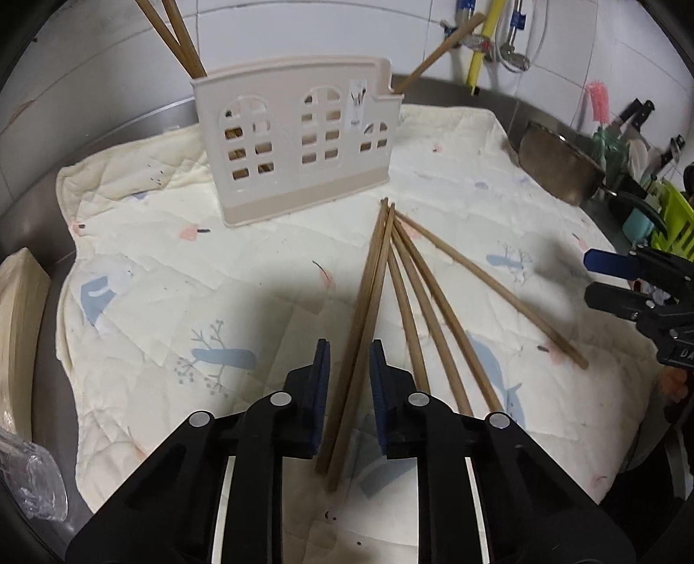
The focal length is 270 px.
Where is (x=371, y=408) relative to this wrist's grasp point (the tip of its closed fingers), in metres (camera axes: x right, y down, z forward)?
(0.013, 0.041, 0.015)

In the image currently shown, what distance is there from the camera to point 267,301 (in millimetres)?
186

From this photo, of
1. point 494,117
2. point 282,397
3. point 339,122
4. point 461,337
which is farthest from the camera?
point 494,117

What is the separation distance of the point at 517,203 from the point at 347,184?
0.768 ft

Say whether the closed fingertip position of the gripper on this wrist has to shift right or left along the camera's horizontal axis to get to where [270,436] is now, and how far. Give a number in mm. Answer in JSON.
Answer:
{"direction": "left", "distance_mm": 21}

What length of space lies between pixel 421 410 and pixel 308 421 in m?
0.035

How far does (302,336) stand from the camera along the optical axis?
0.171 m

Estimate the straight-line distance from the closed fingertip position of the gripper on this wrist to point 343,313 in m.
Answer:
0.056

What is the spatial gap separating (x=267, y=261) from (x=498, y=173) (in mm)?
372

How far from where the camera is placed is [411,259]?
0.722ft

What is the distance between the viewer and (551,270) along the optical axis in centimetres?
22.7

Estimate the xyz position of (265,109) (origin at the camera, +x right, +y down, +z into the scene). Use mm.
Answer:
(-63, -128, 164)

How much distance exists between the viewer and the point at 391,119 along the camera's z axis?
232mm

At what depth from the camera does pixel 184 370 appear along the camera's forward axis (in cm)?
14.6

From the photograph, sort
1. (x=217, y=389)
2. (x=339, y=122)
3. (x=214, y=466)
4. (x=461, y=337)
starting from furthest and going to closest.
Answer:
(x=339, y=122) > (x=461, y=337) > (x=217, y=389) > (x=214, y=466)

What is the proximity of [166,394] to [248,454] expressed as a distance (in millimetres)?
127

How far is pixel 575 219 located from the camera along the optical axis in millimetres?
306

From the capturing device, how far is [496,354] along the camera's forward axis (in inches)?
6.61

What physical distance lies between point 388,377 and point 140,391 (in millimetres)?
167

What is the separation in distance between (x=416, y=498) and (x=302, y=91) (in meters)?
0.280

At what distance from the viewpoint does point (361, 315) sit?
0.604ft

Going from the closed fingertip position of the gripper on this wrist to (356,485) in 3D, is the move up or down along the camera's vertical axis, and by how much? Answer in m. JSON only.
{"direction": "down", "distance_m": 0.077}

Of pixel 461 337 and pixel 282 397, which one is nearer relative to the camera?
pixel 282 397

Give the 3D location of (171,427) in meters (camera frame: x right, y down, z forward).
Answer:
(-0.111, 0.092, 0.120)

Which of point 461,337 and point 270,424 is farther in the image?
point 461,337

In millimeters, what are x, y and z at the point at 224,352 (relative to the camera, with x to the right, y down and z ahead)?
(-83, 47, 158)

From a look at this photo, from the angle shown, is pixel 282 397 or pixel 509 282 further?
pixel 509 282
